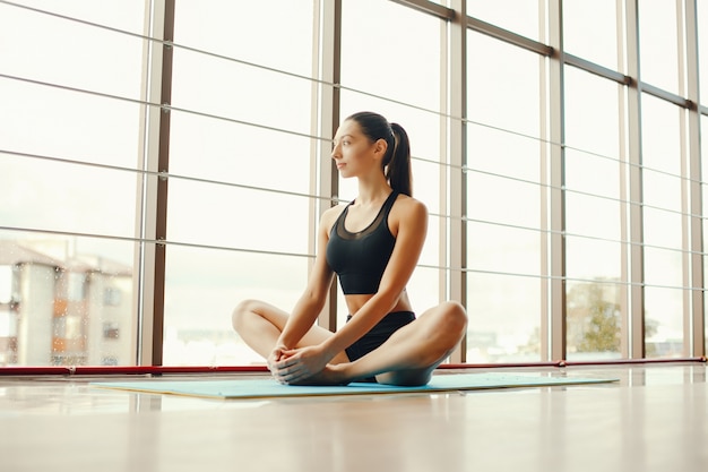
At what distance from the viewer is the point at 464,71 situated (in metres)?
3.80

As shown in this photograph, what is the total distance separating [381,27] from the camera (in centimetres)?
368

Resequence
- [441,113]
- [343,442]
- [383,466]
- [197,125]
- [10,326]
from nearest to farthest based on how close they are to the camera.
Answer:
1. [383,466]
2. [343,442]
3. [10,326]
4. [197,125]
5. [441,113]

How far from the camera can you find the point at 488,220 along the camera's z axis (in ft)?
12.9

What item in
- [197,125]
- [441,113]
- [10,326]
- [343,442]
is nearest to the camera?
[343,442]

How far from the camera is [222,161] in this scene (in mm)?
3033

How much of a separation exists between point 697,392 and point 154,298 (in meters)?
1.71

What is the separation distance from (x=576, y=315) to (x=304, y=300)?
290cm

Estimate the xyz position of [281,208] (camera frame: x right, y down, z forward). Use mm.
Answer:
(-287, -107, 3176)

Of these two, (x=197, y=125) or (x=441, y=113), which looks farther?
(x=441, y=113)

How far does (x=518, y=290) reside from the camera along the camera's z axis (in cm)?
410

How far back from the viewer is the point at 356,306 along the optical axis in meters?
1.86

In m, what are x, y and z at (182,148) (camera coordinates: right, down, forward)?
(-0.63, -0.32, 2.94)

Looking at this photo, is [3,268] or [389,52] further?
[389,52]

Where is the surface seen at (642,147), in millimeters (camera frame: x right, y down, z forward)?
(1779, -543, 4961)

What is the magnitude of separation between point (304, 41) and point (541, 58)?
1.58m

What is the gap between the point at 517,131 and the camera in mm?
4164

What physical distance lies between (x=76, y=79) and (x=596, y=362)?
110 inches

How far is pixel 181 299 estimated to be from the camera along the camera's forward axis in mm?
2889

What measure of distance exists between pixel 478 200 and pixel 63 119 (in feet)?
6.58

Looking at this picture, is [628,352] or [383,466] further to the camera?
[628,352]

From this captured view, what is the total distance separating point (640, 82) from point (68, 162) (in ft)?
11.9

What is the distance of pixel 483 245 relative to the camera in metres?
3.94
